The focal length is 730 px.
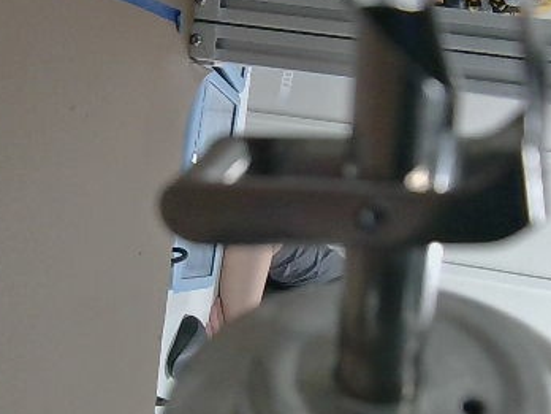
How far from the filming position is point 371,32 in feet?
0.384

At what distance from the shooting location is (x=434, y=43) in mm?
116

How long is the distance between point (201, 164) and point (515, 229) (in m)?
0.060

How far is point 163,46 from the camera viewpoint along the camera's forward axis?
0.559 m

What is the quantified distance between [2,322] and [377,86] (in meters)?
0.320

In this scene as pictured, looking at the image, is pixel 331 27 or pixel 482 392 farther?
pixel 331 27

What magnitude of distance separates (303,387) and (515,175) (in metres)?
0.053

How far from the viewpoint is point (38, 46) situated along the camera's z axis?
14.96 inches

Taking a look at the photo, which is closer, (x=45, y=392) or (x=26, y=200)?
(x=26, y=200)

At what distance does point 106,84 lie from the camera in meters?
0.469

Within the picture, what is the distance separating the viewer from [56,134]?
0.411m

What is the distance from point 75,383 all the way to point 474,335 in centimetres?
39.9

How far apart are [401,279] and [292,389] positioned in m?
0.030

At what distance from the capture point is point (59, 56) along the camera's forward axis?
15.85 inches

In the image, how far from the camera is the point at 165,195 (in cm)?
13.8

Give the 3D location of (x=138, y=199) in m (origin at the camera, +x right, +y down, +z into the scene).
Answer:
(-0.104, -0.006, 0.557)

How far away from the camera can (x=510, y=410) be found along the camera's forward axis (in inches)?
5.01

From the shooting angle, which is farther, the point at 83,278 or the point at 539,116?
the point at 83,278

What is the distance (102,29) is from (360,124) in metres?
0.364

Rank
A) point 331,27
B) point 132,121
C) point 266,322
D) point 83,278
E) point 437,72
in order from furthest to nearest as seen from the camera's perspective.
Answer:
point 331,27 → point 132,121 → point 83,278 → point 266,322 → point 437,72

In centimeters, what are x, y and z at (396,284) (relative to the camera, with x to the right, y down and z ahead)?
(2.1, 1.3, 12.3)

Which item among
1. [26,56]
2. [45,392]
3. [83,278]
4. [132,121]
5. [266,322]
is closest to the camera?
[266,322]

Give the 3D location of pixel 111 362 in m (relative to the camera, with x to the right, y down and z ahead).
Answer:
(-0.124, 0.117, 0.551)
